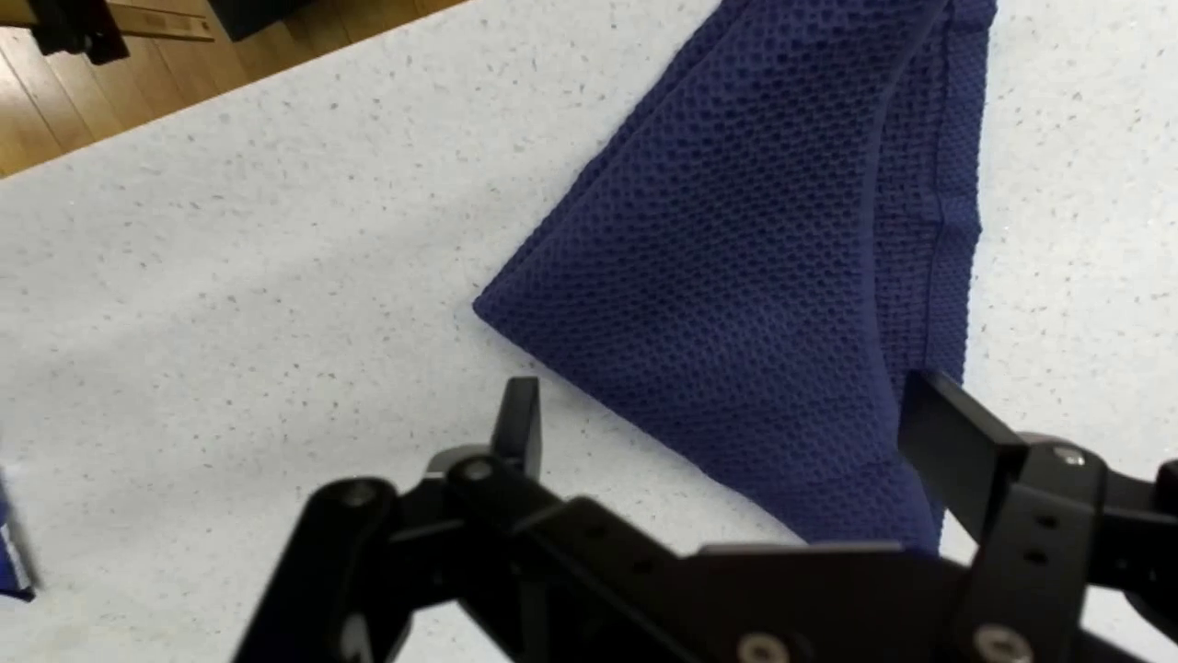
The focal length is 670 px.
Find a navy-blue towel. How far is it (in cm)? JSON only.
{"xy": [733, 286], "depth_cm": 26.5}
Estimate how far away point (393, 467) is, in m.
0.32
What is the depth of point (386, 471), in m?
0.32
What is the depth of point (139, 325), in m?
0.29
